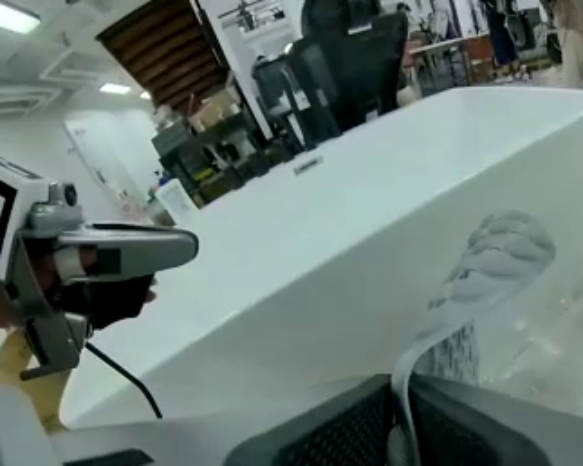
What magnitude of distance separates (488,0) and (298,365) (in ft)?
15.510

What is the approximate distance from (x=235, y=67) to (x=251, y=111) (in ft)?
2.022

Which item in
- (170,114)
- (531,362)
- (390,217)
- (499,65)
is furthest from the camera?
(170,114)

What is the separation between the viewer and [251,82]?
3.707 metres

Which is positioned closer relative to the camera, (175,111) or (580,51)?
(580,51)

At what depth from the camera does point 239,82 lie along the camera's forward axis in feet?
11.660

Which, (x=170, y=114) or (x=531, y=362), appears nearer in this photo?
(x=531, y=362)

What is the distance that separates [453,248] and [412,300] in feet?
0.359

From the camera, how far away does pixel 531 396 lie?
428 millimetres

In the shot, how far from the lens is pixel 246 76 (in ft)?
11.998

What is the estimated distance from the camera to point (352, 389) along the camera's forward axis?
0.307 feet

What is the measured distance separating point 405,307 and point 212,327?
11.27 inches

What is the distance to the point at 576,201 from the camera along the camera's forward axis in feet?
1.281

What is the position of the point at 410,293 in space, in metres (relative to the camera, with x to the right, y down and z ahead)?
(0.180, 0.096, 0.390)

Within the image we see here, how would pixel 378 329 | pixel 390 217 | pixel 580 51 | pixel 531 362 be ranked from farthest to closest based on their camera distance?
1. pixel 580 51
2. pixel 531 362
3. pixel 378 329
4. pixel 390 217

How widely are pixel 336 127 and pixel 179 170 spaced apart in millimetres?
3224

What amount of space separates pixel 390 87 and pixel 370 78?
14.0 centimetres

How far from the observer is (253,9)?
363.0cm

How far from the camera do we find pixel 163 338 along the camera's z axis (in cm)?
42.3

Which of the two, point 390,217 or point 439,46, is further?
point 439,46

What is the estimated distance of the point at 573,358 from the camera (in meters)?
0.410

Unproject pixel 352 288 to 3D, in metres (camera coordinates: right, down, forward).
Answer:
(0.082, 0.076, 0.368)

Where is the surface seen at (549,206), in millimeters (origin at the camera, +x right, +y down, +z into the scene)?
(499, -61, 379)
